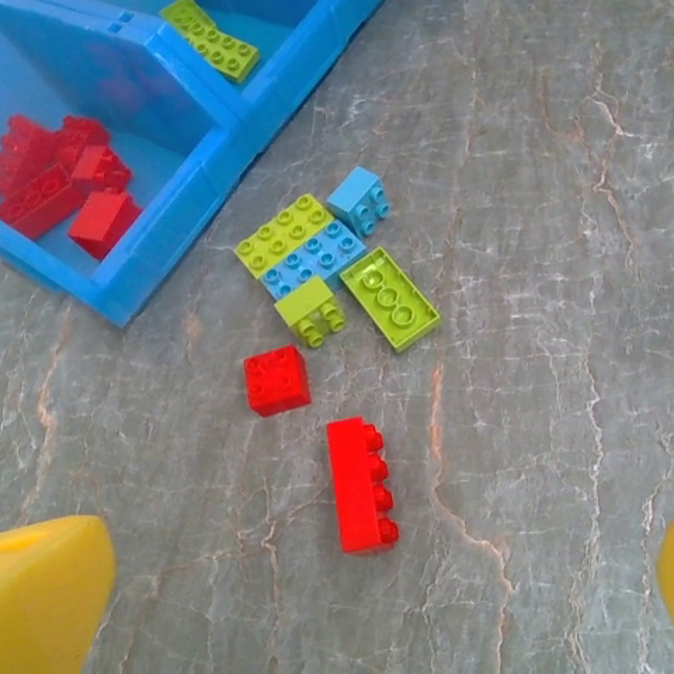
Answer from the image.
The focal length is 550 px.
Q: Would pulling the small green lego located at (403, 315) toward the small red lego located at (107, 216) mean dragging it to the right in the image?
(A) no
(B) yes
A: A
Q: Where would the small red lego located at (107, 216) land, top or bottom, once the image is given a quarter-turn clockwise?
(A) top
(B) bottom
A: A
